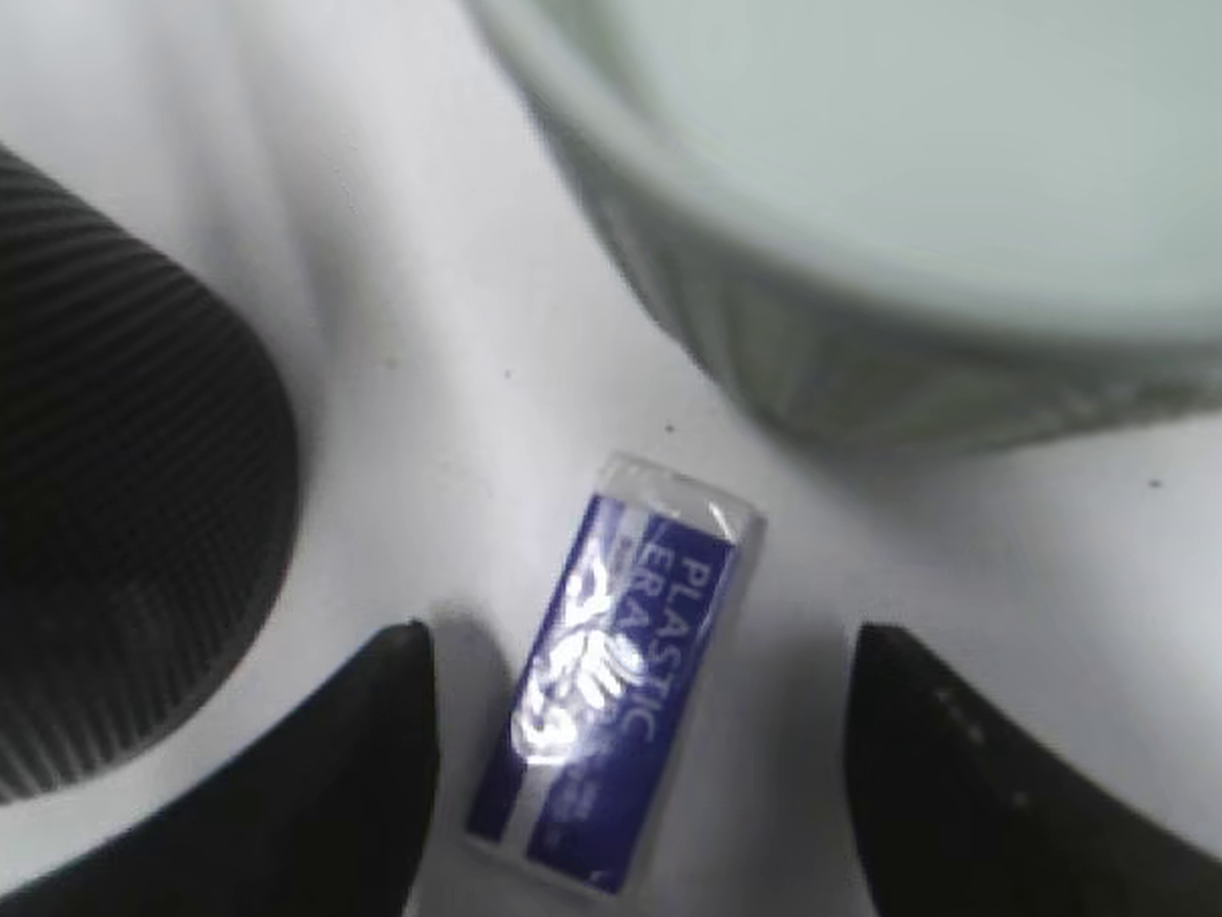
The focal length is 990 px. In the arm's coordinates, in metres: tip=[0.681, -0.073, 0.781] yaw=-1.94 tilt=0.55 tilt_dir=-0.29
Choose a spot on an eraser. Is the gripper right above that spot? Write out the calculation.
Eraser: at (617, 705)
Where the gripper would land: (636, 688)
Error right in the picture ≈ -0.002 m
Error up in the picture ≈ -0.002 m
Picture right, in the arm's axes = (cos(yaw), sin(yaw)) = (cos(-1.94), sin(-1.94)) = (-0.361, -0.933)
Picture up, in the arm's axes = (-sin(yaw), cos(yaw)) = (0.933, -0.361)
Move = error right × picture right + error up × picture up = -0.002 × (-0.361, -0.933) + (-0.002) × (0.933, -0.361) = (-0.001, 0.003) m
Target = tip + move = (0.681, -0.073) + (-0.001, 0.003) = (0.680, -0.070) m
Distance to move = √((-0.001)² + 0.003²) = 0.003 m
Lined up (within 0.02 m)? 0.003 < 0.02, so yes
